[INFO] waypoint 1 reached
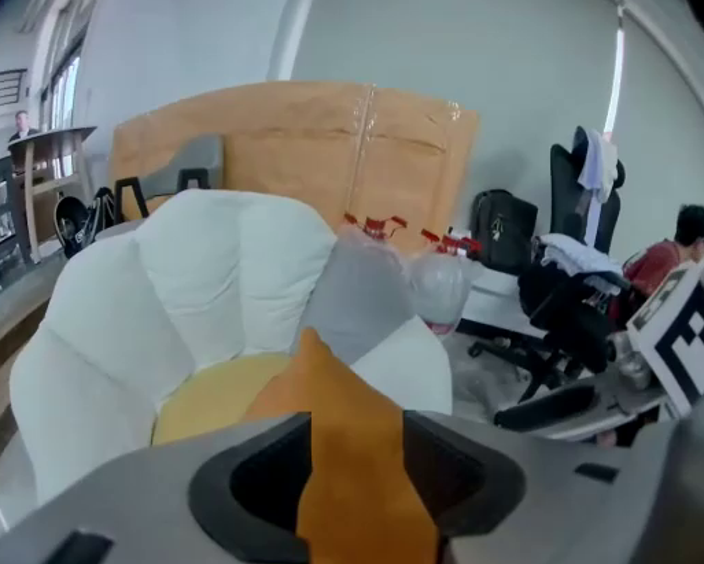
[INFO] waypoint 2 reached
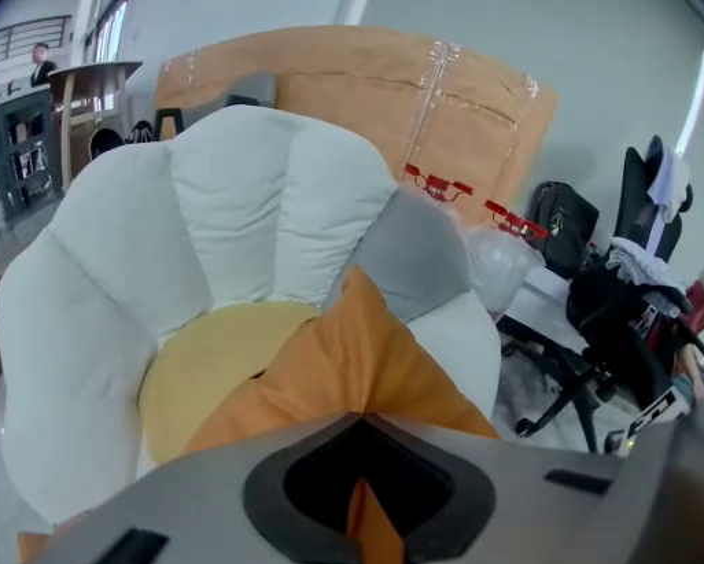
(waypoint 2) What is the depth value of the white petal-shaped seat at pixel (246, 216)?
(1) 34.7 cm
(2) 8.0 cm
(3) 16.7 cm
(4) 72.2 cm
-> 1
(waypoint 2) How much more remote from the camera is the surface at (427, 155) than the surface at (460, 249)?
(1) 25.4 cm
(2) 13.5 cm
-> 1
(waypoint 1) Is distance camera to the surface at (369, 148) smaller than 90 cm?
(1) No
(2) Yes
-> 2
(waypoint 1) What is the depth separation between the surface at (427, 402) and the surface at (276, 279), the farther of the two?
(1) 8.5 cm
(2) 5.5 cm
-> 1
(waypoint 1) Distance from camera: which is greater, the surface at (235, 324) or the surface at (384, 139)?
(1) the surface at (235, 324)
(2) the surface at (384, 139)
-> 2
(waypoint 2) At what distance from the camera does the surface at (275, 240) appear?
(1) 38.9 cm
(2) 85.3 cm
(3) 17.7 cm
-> 1
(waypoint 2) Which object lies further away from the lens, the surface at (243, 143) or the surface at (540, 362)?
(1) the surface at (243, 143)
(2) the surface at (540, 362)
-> 2
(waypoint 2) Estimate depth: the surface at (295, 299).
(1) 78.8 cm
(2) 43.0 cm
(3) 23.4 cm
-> 2
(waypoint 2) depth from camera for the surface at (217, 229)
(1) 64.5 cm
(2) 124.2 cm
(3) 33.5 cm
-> 3
